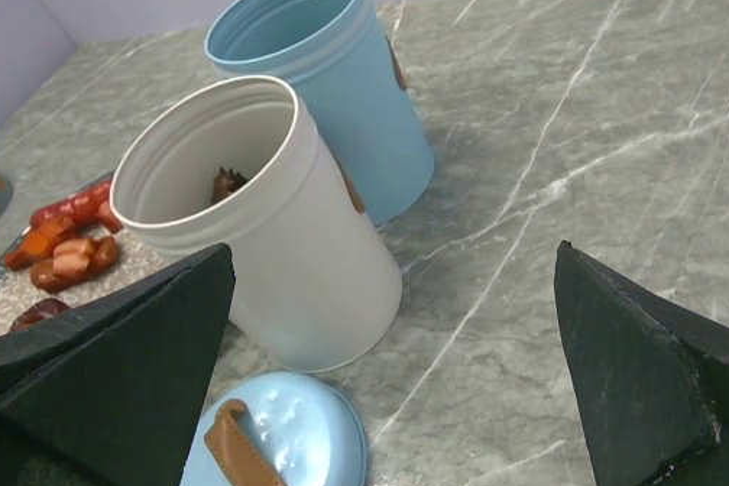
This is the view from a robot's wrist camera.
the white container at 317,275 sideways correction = 44 millimetres to the left
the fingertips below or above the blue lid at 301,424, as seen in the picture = above
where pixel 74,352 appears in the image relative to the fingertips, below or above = below
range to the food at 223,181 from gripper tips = 219 millimetres
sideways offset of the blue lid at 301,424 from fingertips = 53 millimetres to the left
